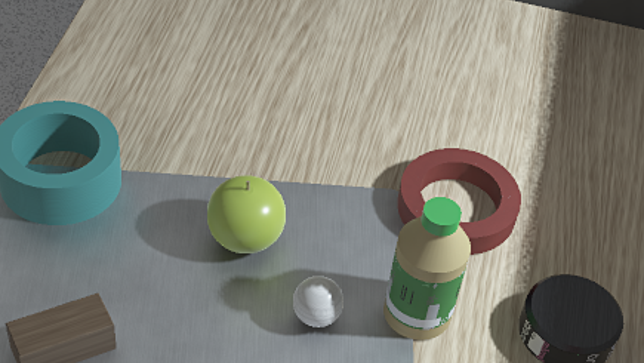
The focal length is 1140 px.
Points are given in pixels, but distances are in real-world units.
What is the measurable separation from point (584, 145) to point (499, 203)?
0.478ft

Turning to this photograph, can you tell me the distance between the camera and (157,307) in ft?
3.17

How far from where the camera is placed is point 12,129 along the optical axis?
1.03 meters

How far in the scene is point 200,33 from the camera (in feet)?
4.00

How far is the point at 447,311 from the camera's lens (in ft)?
3.11

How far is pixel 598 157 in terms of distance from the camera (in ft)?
3.75

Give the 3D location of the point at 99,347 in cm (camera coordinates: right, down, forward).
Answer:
(-17.9, 13.4, 92.0)

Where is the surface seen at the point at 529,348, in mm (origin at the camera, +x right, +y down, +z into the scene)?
(177, 143, 964)

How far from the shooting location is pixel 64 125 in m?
1.06

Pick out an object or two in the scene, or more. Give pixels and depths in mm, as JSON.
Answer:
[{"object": "block", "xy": [61, 335], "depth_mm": 896}, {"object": "can", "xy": [570, 323], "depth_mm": 950}]

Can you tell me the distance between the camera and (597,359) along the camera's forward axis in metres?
0.95

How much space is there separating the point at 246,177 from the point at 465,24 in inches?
15.42

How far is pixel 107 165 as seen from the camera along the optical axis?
100.7 centimetres
